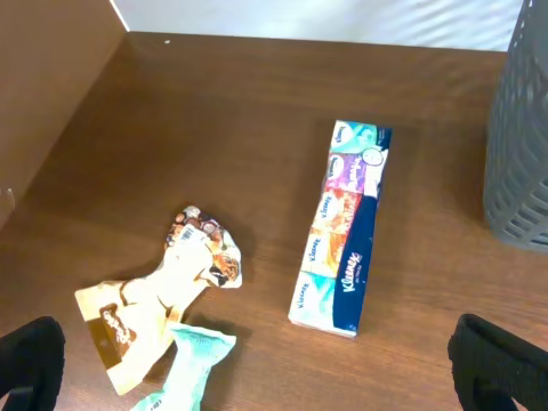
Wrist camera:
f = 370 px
far object the surface at [363, 23] vs the long tissue pack at [345, 233]:
surface at [363, 23]
the surface at [331, 291] depth from viewpoint (m):
0.40
the teal packet at [192, 364] depth estimate (m):
0.42
